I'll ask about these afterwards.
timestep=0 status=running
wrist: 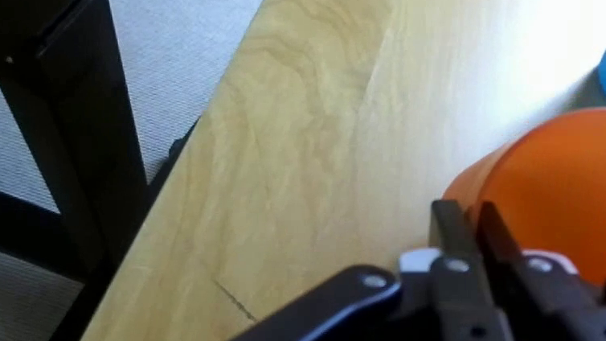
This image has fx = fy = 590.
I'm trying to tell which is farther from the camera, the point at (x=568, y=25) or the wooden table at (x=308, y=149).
the point at (x=568, y=25)
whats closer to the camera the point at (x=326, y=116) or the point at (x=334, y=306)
the point at (x=334, y=306)
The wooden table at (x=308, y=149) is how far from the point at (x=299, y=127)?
1.2 centimeters
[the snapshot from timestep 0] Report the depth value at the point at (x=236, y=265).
22.6 centimeters
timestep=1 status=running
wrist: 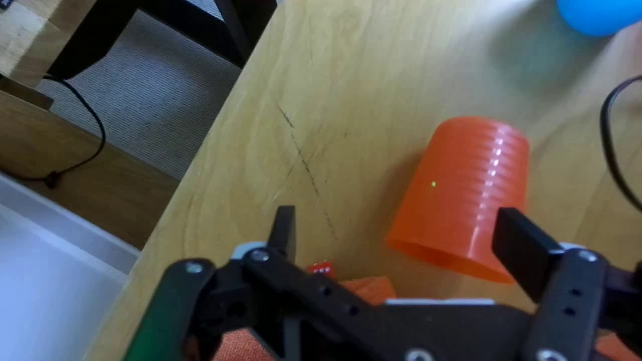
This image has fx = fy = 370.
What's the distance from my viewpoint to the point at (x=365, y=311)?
8.4 centimeters
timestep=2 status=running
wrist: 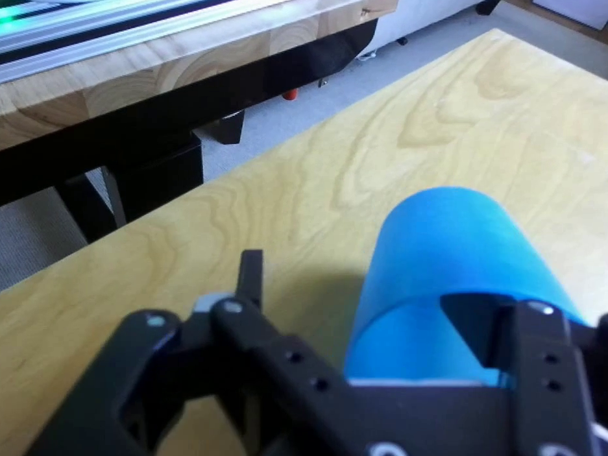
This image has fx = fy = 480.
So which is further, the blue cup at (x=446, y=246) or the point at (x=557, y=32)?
the point at (x=557, y=32)
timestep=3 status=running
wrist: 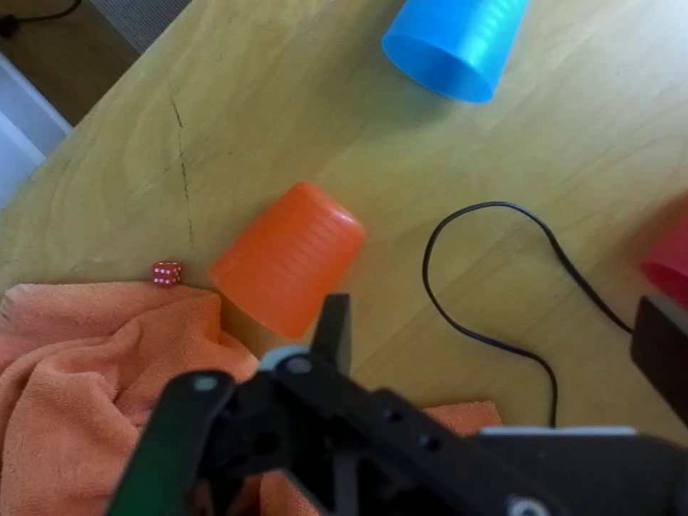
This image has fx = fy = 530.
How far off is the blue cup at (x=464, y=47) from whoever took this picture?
28.4 centimeters
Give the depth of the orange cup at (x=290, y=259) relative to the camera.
32.2 centimeters
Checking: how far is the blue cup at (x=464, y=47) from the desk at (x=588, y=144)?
13.0 centimeters
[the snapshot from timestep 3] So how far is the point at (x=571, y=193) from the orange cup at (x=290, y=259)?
20.1 centimeters
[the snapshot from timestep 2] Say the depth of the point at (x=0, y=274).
105.6 centimeters
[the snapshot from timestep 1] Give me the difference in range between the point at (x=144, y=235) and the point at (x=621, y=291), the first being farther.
92.1 centimeters
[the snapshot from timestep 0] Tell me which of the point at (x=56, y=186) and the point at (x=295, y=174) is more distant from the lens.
the point at (x=56, y=186)
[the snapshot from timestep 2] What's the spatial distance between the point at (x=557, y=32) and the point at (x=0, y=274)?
236.6 centimeters
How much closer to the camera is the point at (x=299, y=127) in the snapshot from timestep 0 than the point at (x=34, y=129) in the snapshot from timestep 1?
80.1 centimeters
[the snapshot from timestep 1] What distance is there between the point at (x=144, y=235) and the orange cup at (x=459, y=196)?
102.3 centimeters
